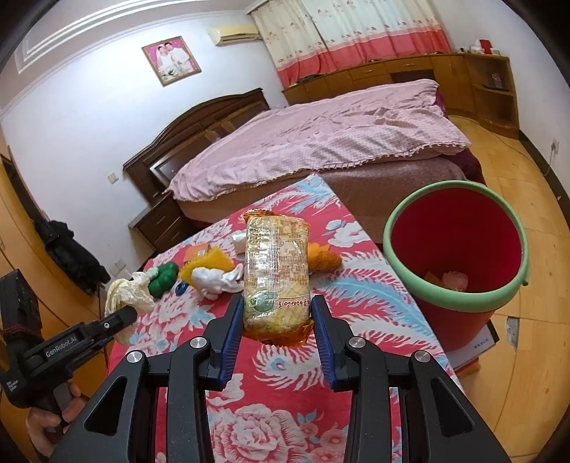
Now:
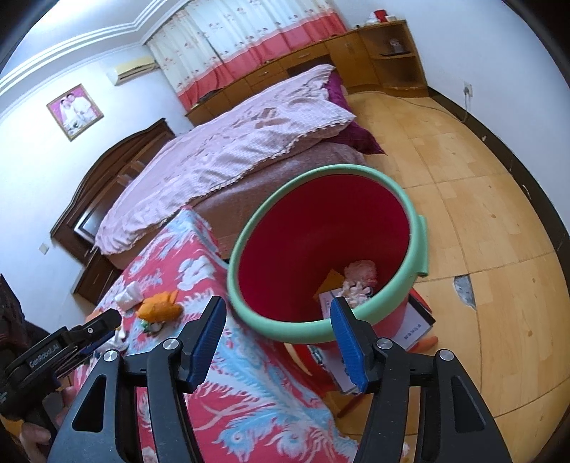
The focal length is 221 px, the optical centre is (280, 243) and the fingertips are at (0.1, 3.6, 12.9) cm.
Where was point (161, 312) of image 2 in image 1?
[327, 259]
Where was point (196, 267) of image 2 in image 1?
[352, 229]
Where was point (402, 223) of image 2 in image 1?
[513, 247]
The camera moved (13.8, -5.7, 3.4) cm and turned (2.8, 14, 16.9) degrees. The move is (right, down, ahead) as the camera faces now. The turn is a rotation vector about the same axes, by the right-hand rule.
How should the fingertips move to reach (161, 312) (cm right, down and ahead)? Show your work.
Match in image 1: (327, 259)
Lens distortion: too large to triangulate
Estimated depth ≈ 22.6 cm
Right of the camera ≈ -14.1 cm
Down from the camera ≈ 8.1 cm
Offset = (right, down, depth) - fingertips = (-14.1, 8.1, 22.6) - (0.1, 3.6, 12.9) = (-14.2, 4.5, 9.7) cm
Between the fingers? no
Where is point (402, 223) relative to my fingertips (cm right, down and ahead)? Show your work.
Match in image 1: (513, 247)
Lens distortion: too large to triangulate
Estimated depth ≈ 23.7 cm
Right of the camera ≈ 14.7 cm
Down from the camera ≈ -2.4 cm
Offset = (right, down, depth) - fingertips = (14.7, -2.4, 23.7) - (0.1, 3.6, 12.9) = (14.6, -6.0, 10.8) cm
Between the fingers? no
